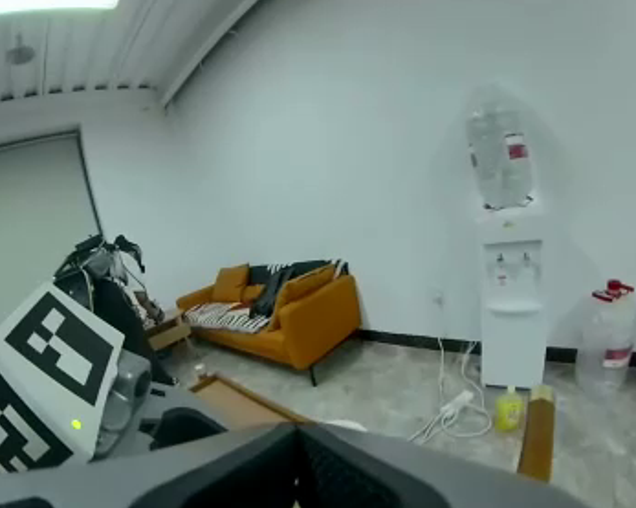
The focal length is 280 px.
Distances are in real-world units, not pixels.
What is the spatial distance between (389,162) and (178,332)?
6.919ft

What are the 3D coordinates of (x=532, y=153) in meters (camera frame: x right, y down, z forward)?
(0.981, -0.485, 1.093)

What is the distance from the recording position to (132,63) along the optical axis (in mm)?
2131

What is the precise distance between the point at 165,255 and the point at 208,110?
154.1 centimetres

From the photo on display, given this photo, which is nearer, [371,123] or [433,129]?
[433,129]

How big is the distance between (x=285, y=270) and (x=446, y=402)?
1483mm

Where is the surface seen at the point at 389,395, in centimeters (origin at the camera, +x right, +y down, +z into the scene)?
(38.9, 73.6, 132.7)

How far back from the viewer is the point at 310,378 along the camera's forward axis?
1.547 meters

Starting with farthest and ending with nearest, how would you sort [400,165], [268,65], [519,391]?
1. [268,65]
2. [400,165]
3. [519,391]

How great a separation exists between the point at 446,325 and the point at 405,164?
0.970 m

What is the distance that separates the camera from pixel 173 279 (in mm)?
2758

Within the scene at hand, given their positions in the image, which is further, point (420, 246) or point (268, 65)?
point (268, 65)

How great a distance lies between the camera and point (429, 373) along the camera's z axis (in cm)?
141.8

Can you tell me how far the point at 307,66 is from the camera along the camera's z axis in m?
1.723

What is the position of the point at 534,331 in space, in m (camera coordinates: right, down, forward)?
(0.949, 0.306, 1.015)

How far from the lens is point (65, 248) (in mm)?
2129

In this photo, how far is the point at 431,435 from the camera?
99.4cm

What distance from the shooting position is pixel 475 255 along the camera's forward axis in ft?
4.530

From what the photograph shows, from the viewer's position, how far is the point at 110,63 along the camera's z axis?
197.1 centimetres

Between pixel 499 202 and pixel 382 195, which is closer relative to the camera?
pixel 499 202

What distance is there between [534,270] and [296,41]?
1.982 m

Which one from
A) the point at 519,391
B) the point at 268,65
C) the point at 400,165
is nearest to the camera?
the point at 519,391

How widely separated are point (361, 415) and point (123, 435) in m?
1.346
